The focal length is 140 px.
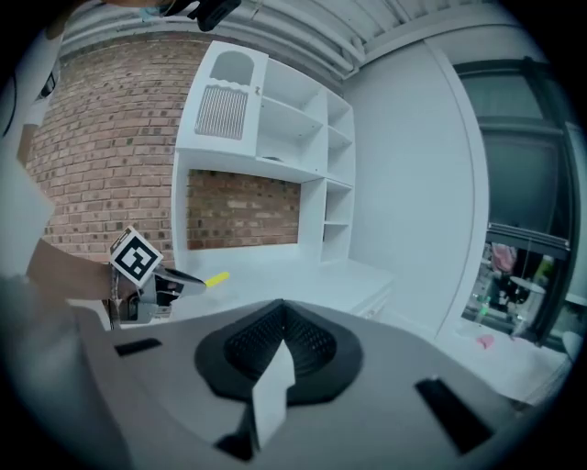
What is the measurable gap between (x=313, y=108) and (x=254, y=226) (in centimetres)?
86.4

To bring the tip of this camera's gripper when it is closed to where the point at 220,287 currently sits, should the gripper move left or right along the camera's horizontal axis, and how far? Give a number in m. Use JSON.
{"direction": "left", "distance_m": 0.248}

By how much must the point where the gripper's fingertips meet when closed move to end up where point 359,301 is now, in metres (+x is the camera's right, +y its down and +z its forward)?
(0.268, 0.190, 0.331)

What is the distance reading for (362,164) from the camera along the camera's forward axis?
1.001 m

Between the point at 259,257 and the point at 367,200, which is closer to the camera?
the point at 259,257

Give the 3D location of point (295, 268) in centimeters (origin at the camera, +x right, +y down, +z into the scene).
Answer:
(4.3, 18.3, 72.4)

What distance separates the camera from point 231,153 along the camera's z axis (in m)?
0.456

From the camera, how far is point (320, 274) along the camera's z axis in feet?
2.187

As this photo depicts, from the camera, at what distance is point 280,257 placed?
89.1 centimetres

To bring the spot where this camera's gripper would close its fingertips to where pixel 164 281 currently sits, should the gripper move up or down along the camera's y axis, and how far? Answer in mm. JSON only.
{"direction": "down", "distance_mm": 31}

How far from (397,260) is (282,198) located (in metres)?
0.932

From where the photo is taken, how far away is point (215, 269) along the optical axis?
62.3cm

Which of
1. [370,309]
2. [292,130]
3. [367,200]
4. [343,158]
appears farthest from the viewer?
[367,200]

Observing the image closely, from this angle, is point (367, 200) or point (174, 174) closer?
point (174, 174)

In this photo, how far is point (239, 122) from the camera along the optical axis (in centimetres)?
43.8

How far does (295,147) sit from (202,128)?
2.069 feet

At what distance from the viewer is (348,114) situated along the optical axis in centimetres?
78.5

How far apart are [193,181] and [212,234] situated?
318 mm

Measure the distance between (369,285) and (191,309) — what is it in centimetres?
69.7

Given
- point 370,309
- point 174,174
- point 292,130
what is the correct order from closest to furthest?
point 174,174 → point 370,309 → point 292,130

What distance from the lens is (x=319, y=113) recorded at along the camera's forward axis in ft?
2.205

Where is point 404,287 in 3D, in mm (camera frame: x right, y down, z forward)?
(833, 381, 774)

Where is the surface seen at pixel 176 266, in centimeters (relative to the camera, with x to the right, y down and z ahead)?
(-41.2, 12.0, 42.6)

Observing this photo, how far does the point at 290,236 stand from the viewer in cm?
102.3

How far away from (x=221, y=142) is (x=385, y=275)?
0.987 m

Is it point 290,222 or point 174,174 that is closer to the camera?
point 174,174

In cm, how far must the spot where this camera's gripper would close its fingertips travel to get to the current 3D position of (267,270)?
59.6
